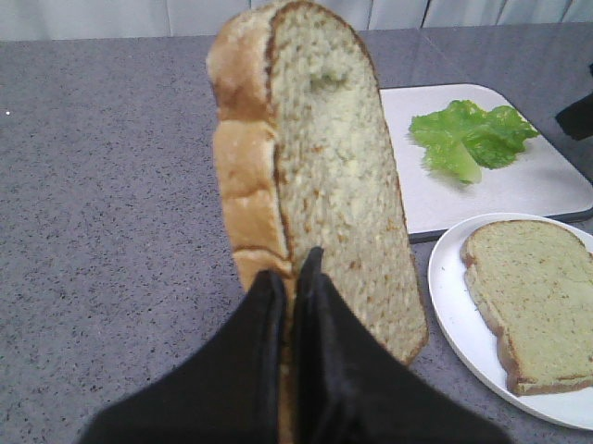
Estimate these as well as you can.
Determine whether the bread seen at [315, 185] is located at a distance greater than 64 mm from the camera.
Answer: yes
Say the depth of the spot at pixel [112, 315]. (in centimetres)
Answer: It's about 32.8 cm away.
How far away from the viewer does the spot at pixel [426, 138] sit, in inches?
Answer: 19.5 in or so.
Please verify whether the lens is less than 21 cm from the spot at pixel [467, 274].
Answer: no
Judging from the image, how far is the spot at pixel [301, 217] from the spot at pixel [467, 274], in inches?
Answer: My estimate is 10.8 in.
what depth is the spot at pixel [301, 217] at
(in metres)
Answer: I'd estimate 0.128 m.
